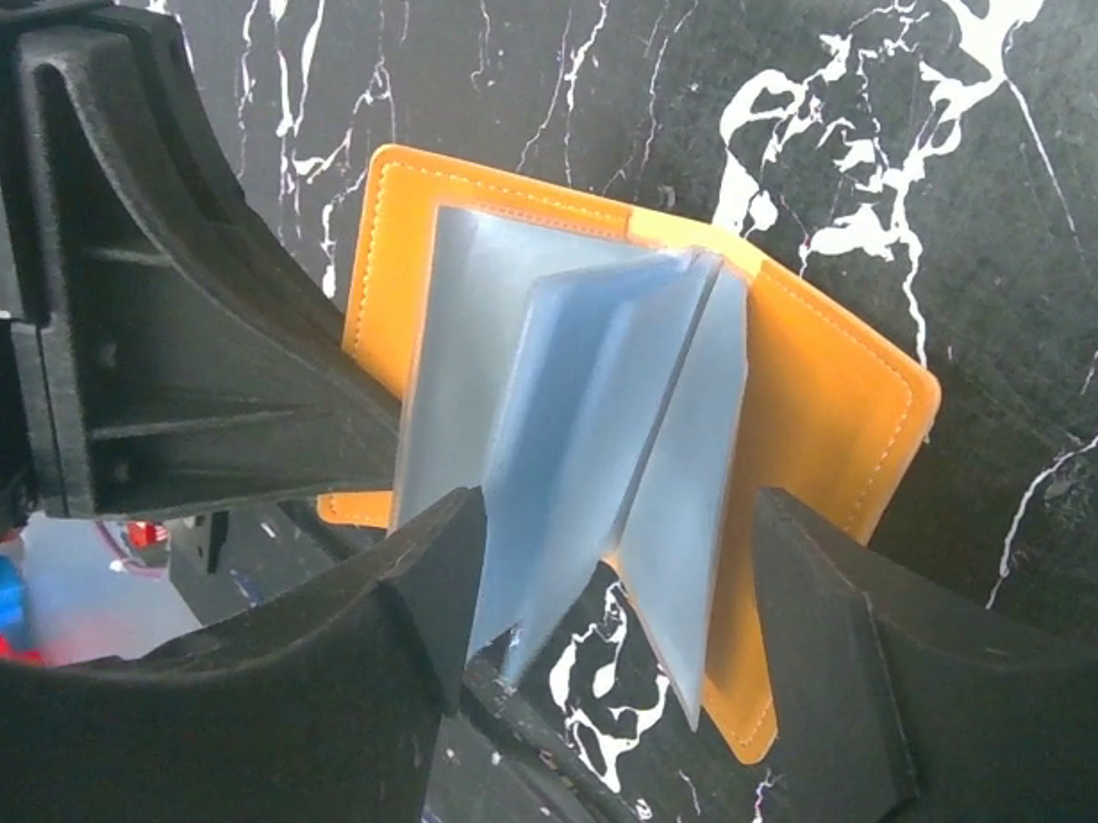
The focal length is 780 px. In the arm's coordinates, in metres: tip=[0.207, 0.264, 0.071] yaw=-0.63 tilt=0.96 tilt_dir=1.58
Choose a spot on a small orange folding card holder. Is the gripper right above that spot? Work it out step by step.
Small orange folding card holder: at (832, 357)
Going straight down, the gripper lands at: (676, 481)
Offset right in the image ≈ 0.027 m
Offset up in the image ≈ 0.027 m
Image right, in the arm's axes = (cos(yaw), sin(yaw)) = (cos(-0.63), sin(-0.63)) = (0.808, -0.589)
Image up, in the arm's axes = (-sin(yaw), cos(yaw)) = (0.589, 0.808)
Move = offset right × image right + offset up × image up = 0.027 × (0.808, -0.589) + 0.027 × (0.589, 0.808) = (0.038, 0.006) m
New position = tip + move = (0.207, 0.264) + (0.038, 0.006) = (0.245, 0.270) m
Distance to move = √(0.038² + 0.006²) = 0.038 m
Lined up (within 0.02 m)? 0.038 ≥ 0.02, so no
